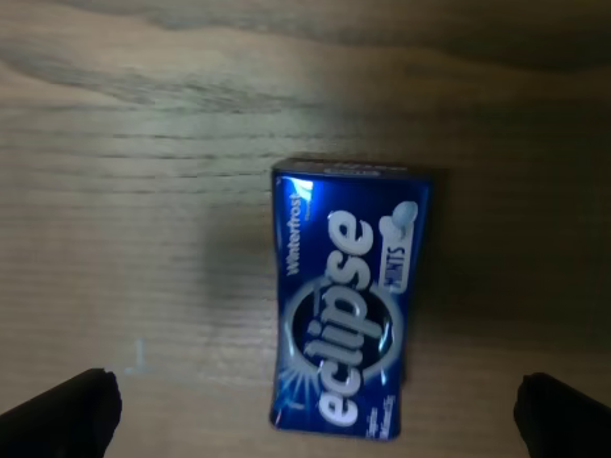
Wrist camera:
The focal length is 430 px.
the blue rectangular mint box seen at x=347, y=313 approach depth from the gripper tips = 1.7 cm.
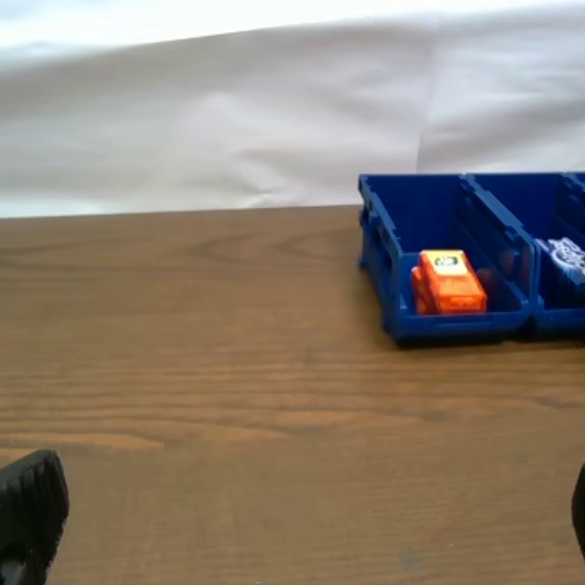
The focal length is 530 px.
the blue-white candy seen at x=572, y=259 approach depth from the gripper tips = 32.7 cm.
